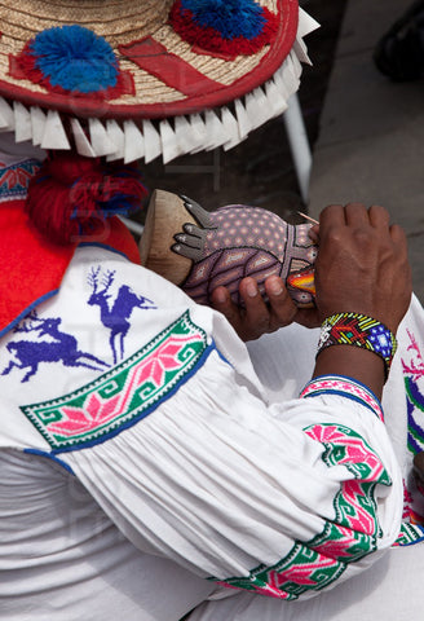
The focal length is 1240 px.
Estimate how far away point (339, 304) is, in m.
1.28
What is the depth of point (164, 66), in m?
1.08
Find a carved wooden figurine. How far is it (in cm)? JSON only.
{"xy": [225, 247], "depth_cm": 138.2}
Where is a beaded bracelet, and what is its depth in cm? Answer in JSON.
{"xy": [358, 335], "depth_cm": 123.1}
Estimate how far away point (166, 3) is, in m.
1.12
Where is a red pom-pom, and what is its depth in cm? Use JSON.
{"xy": [80, 196], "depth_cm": 105.4}
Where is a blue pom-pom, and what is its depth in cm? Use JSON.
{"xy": [75, 58], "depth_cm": 102.2}
